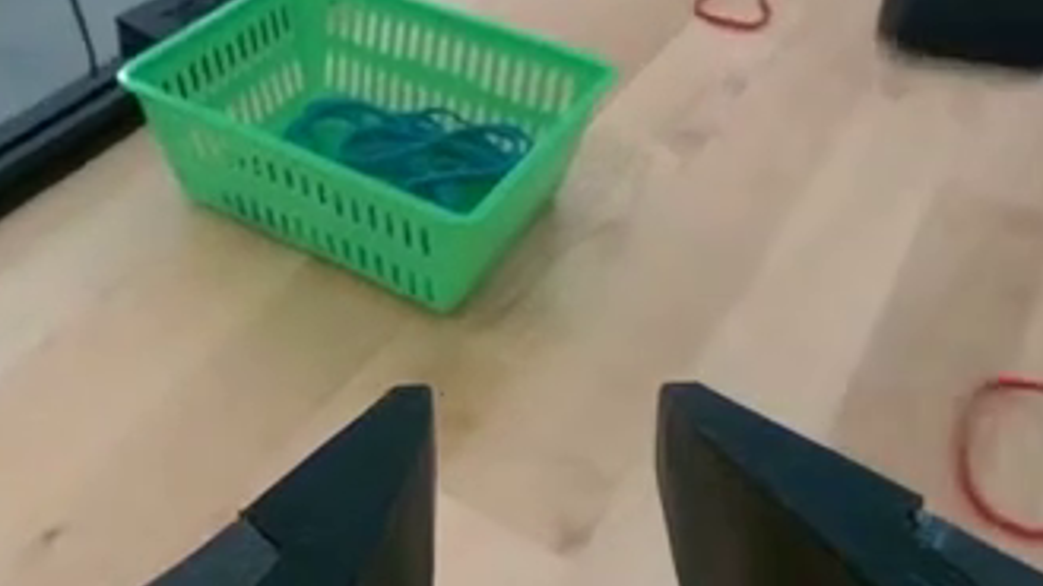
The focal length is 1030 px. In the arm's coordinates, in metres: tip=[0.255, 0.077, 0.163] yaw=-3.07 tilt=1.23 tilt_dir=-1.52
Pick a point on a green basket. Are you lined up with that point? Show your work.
Green basket: at (369, 118)
Spot straight below the gripper: below the image
Gap right in the image ≈ -0.035 m
Gap up in the image ≈ 0.302 m
Image right, in the arm's axes = (cos(yaw), sin(yaw)) = (cos(-3.07), sin(-3.07)) = (-0.997, -0.072)
Image up, in the arm's axes = (-sin(yaw), cos(yaw)) = (0.072, -0.997)
Move = gap right × image right + gap up × image up = -0.035 × (-0.997, -0.072) + 0.302 × (0.072, -0.997) = (0.057, -0.299) m
Goal = tip + move = (0.255, 0.077) + (0.057, -0.299) = (0.312, -0.222) m
Length of the move = √(0.057² + (-0.299)²) = 0.304 m
Lined up (within 0.02 m)? 0.304 ≥ 0.02, so no
